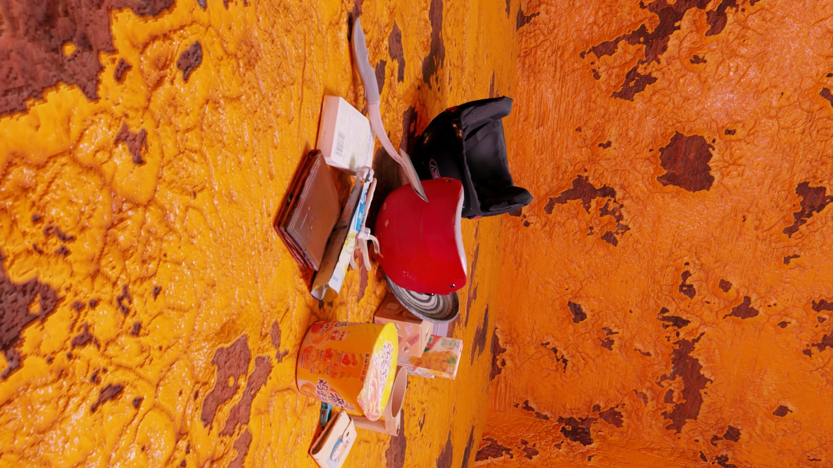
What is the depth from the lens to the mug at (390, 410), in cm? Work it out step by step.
Edges: (398, 366), (382, 433)
Physical span across the line of sight ≈ 11.3 cm
Apparent span = √((398 - 382)² + (433 - 366)²) = 69 px
Focal length ≈ 600 px
Distance from the camera = focal length × physical span / apparent span = 600 × 11.3 / 69 = 98.3 cm
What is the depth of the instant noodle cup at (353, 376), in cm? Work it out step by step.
Edges: (295, 370), (396, 370)
Physical span across the line of sight ≈ 14.2 cm
Apparent span = 396 - 295 = 101 px
Distance from the camera = focal length × physical span / apparent span = 600 × 14.2 / 101 = 84.4 cm
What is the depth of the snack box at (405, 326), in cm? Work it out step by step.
Edges: (376, 310), (426, 346)
Physical span across the line of sight ≈ 11.8 cm
Apparent span = √((426 - 376)² + (346 - 310)²) = 62 px
Distance from the camera = focal length × physical span / apparent span = 600 × 11.8 / 62 = 114.2 cm
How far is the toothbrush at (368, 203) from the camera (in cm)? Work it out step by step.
Edges: (375, 178), (363, 235)
Physical span across the line of sight ≈ 9.2 cm
Apparent span = √((375 - 363)² + (235 - 178)²) = 58 px
Distance from the camera = focal length × physical span / apparent span = 600 × 9.2 / 58 = 95.2 cm
